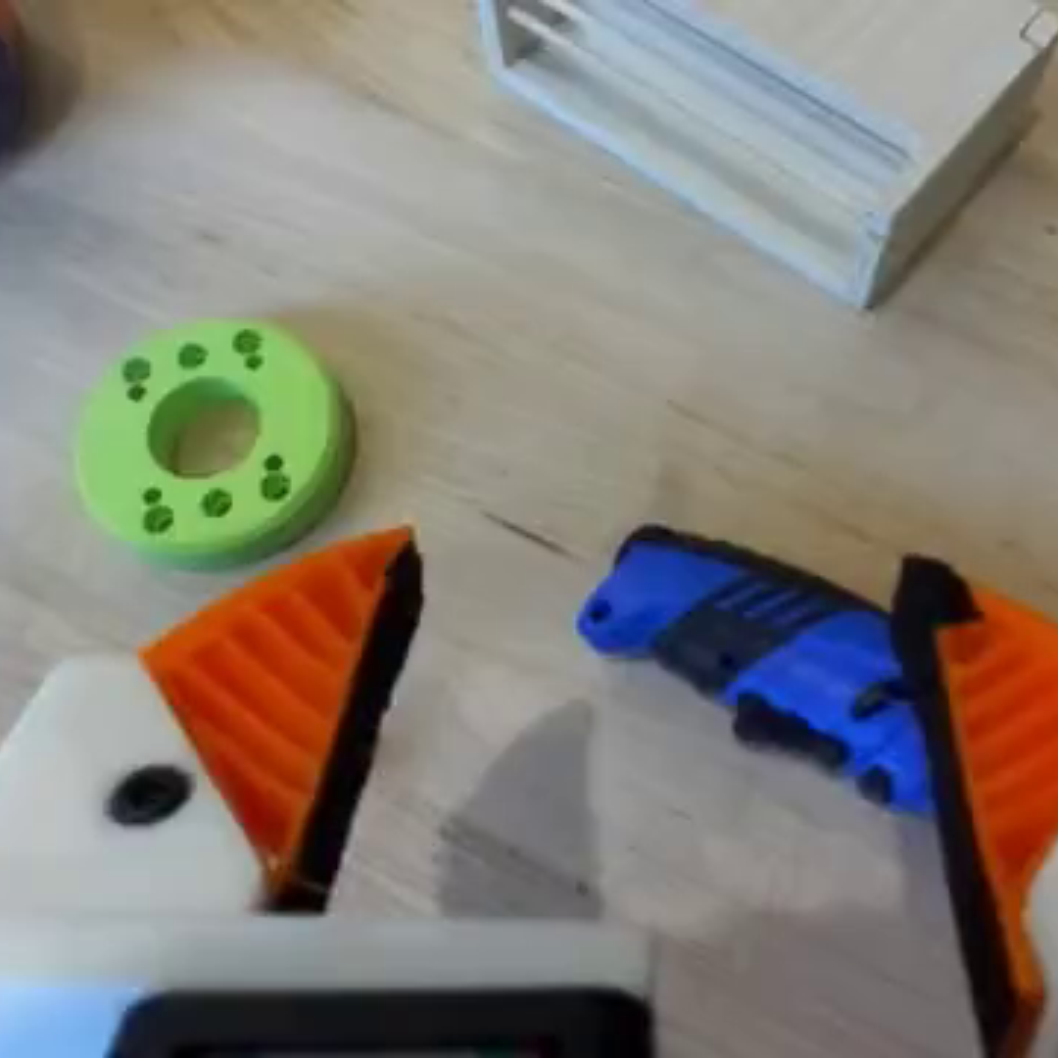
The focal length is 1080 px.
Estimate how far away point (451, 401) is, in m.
0.382
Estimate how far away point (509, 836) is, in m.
0.326
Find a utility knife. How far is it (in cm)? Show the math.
Position in the image: (762, 665)
Opposite edges: (742, 739), (818, 576)
Apparent span = √((818 − 742)² + (739 − 576)²) = 180 px
True span ≈ 5.3 cm
Distance = focal length × true span ÷ apparent span = 1080 × 5.3 ÷ 180 = 31.8 cm
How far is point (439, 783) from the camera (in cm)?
33.2
